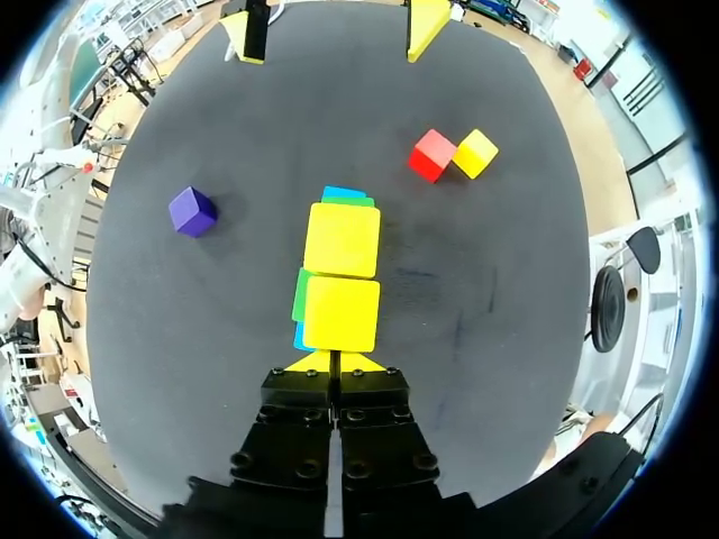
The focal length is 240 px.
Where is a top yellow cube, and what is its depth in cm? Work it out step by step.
Position in the image: (343, 233)
Opposite edges: (307, 236), (378, 243)
Span in pixels = sqrt((378 - 307)^2 + (243 - 236)^2) = 71 px
Physical span ≈ 2.7 cm
Depth = focal length * physical span / span in pixels = 240 * 2.7 / 71 = 9.1 cm
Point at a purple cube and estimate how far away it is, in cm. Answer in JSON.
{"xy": [193, 212], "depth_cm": 16.4}
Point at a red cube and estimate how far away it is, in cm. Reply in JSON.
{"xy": [433, 152], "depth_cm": 17.1}
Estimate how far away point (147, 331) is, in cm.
18.0
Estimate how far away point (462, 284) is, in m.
0.183
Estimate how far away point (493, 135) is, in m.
0.203
